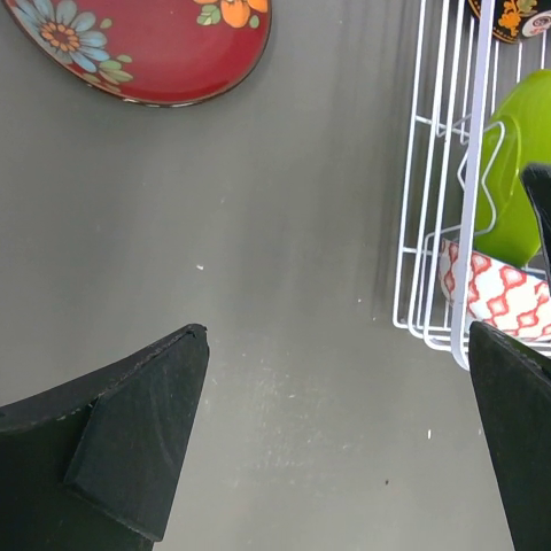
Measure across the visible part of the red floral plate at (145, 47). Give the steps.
Physical size: about 12.7 cm
Opposite edges: (46, 53), (262, 53)
Size in the image = 262 - 46 = 216 px
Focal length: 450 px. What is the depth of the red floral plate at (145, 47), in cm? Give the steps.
Depth = focal length * physical size / size in the image = 450 * 12.7 / 216 = 26.5 cm
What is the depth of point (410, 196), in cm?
38.8
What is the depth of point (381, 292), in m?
0.378
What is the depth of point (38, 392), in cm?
27.0
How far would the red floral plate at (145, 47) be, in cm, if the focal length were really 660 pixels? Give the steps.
Depth = focal length * physical size / size in the image = 660 * 12.7 / 216 = 38.8 cm
